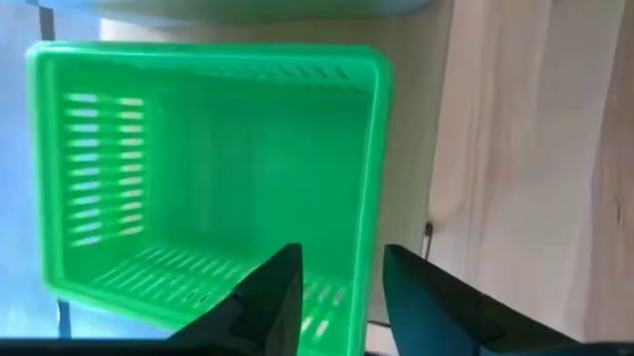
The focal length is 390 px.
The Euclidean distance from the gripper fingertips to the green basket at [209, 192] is 5.0 in.
